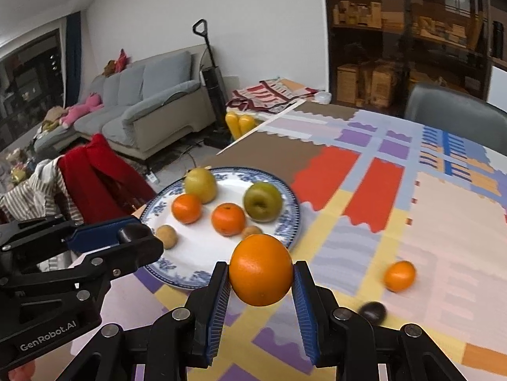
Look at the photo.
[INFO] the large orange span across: 0.031 m
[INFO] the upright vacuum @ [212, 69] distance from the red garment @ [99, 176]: 1.551 m
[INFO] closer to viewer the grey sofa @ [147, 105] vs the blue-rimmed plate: The blue-rimmed plate
